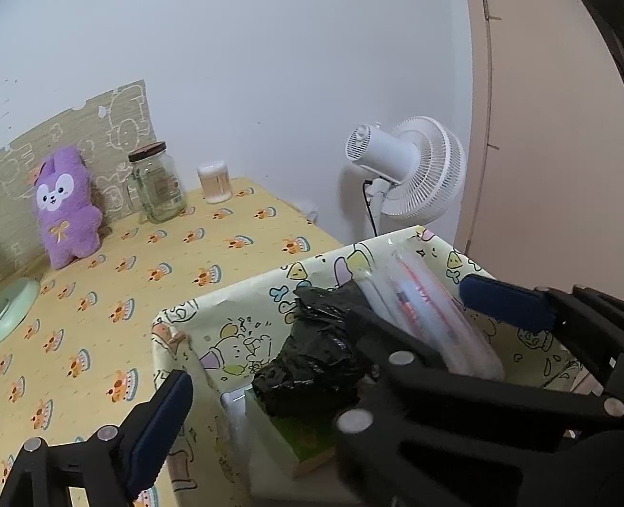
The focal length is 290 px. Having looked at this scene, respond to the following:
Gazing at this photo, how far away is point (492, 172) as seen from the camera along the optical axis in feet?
3.007

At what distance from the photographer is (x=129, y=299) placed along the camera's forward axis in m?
0.310

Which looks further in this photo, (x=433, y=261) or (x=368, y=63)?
(x=368, y=63)

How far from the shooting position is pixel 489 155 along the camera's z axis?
0.902 meters

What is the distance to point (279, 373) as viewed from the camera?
124mm

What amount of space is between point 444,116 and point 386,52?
0.342 metres

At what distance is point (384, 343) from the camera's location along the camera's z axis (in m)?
0.093

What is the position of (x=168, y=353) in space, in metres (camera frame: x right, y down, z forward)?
(-0.072, 0.049, 0.128)

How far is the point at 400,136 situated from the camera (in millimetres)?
672

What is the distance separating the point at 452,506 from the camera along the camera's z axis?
0.031 m

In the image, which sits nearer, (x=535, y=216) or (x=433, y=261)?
(x=433, y=261)

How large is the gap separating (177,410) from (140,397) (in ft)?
0.552

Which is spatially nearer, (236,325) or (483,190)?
(236,325)

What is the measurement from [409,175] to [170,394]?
0.664 meters

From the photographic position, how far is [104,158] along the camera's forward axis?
461 mm

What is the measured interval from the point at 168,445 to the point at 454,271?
184 mm

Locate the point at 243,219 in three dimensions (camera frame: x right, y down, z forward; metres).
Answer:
(-0.108, -0.055, 0.453)

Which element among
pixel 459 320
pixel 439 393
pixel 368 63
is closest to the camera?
pixel 439 393

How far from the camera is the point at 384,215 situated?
0.711 meters

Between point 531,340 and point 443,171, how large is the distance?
0.517 m

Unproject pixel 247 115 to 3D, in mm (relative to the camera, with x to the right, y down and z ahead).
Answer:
(-135, -312, 589)

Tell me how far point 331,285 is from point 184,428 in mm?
121

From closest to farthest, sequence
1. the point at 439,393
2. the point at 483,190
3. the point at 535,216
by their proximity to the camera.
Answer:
the point at 439,393 → the point at 535,216 → the point at 483,190
